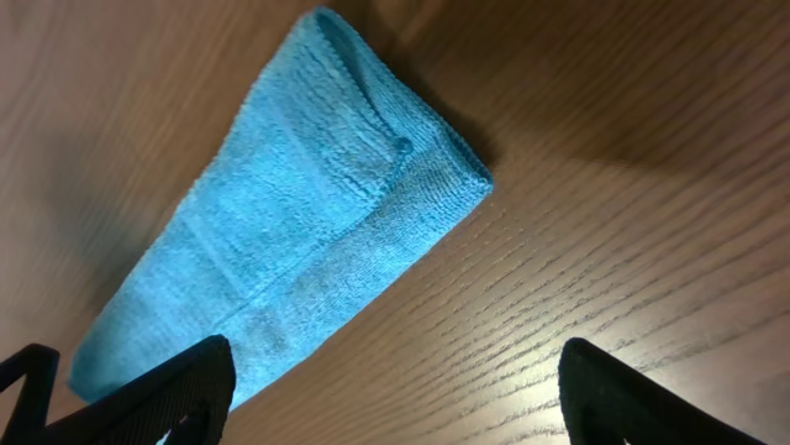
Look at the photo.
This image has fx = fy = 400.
Using the camera on my hand, how far up or down is the blue cloth at column 343, row 178 from where I point?

Move 2.0 cm up.

fingertips to the blue cloth at column 343, row 178, forward component along the approach axis only?

I'd say 8.1 cm.

Do I correct left or right to get aligned with the blue cloth at column 343, row 178?

Pretty sure it's left.

